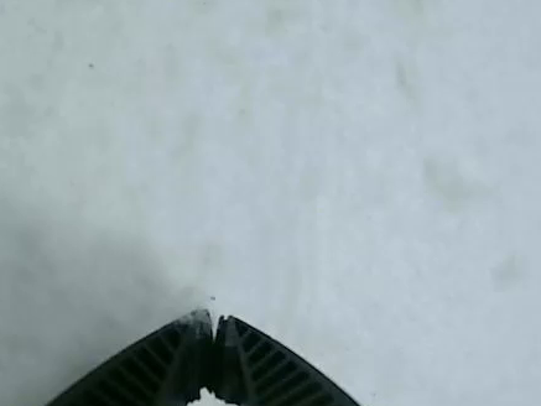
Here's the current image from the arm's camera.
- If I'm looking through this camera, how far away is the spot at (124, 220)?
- ~13.3 centimeters
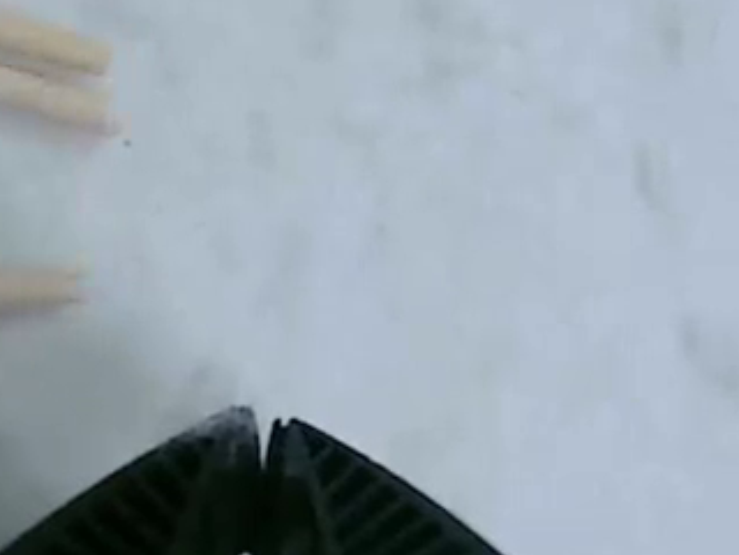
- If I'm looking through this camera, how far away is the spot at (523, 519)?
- ~16.2 centimeters
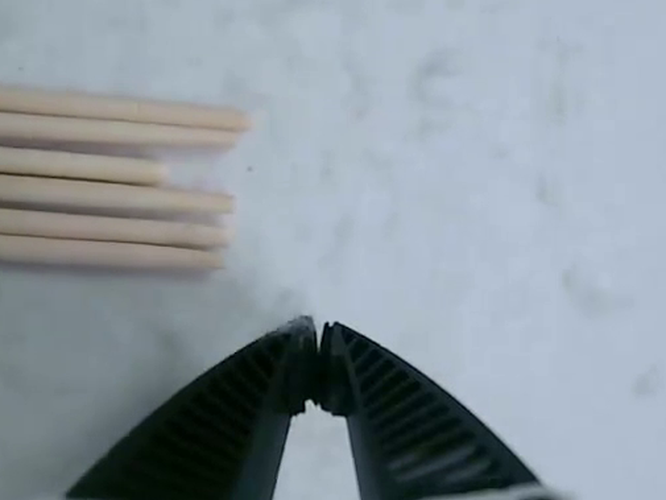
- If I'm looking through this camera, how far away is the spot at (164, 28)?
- ~14.5 centimeters
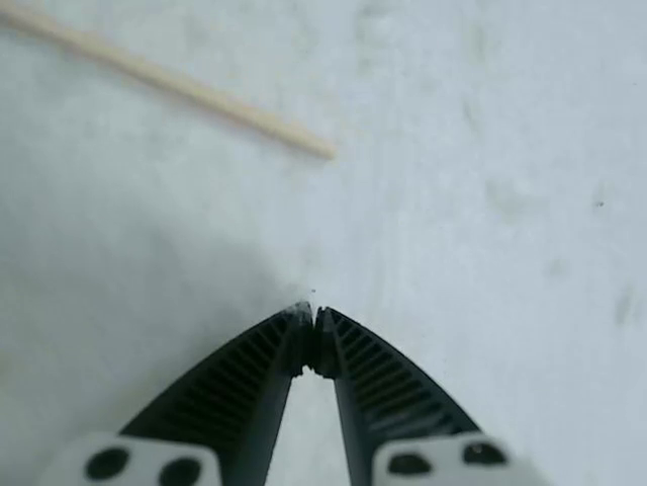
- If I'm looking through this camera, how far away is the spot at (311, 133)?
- ~15.1 centimeters
